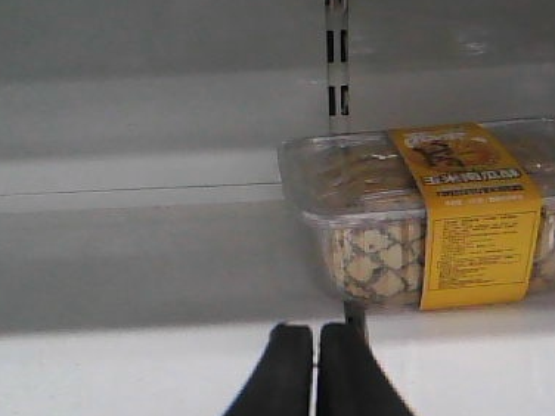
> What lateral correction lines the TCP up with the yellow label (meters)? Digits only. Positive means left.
-0.107
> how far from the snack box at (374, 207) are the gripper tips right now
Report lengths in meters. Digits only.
0.349
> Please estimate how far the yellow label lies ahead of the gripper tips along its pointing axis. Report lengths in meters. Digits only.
0.327
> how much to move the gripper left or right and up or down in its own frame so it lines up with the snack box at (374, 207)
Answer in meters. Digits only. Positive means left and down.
[-0.039, 0.104]
